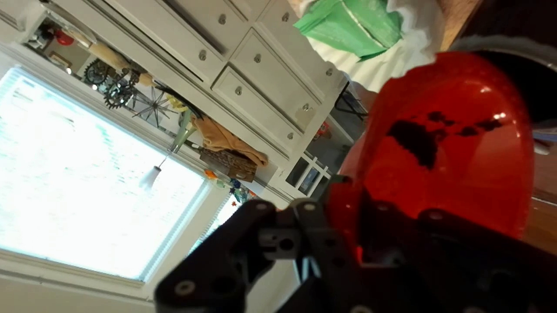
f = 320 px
Which of point (88, 162) or the bowl located at (470, 174) is the shorter distance from the camera? Answer in a sentence. Answer: The bowl located at (470, 174) is closer.
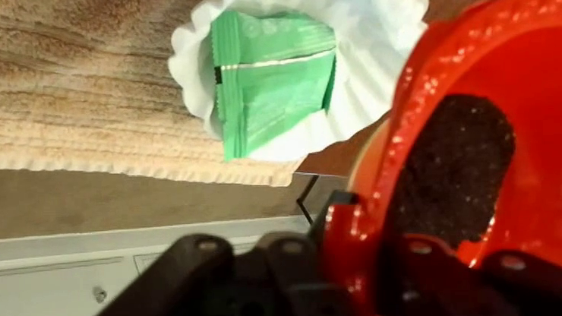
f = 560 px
Which of point (243, 240) or the green packet located at (276, 79) is the shorter distance from the camera? Answer in a sentence. Answer: The green packet located at (276, 79) is closer.
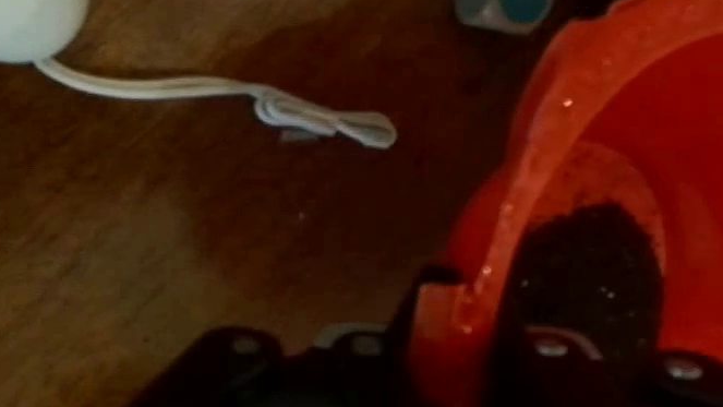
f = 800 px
Which of point (60, 34) or point (528, 38) is the shorter distance from the camera? Answer in a sentence. Answer: Point (60, 34) is closer.
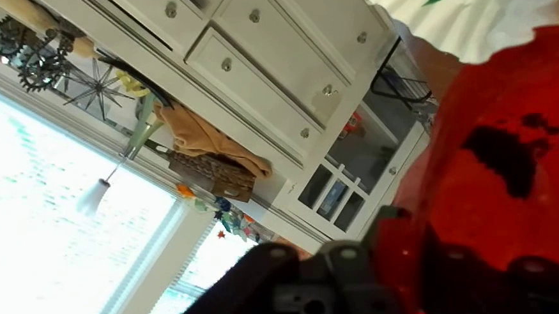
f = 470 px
Which of point (308, 50) or point (160, 290) is the shorter distance from the camera? Answer in a sentence. Answer: Point (308, 50) is closer.
